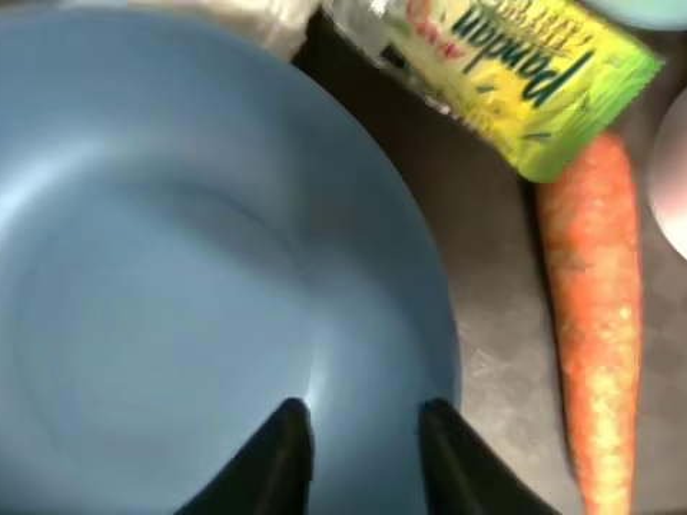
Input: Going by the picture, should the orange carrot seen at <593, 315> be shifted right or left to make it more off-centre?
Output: Right
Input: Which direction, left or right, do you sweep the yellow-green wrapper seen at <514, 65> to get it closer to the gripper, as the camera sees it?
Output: Left
